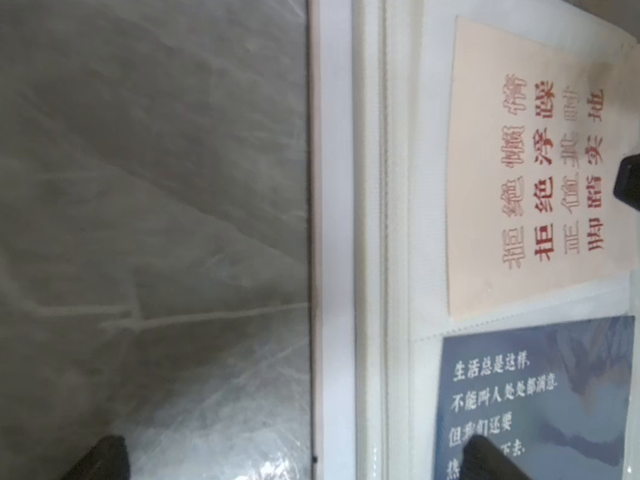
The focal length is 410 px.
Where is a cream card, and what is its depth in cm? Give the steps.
Pixel: (541, 227)
Opposite edges: (541, 295), (543, 45)
Apparent size = sqrt((543 - 541)**2 + (295 - 45)**2) = 250 px
Actual size ~ 9.5 cm
Depth = focal length * actual size / apparent size = 410 * 9.5 / 250 = 15.6 cm
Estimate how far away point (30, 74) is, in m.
0.087
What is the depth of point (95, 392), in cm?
9.5
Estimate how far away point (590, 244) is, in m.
0.182
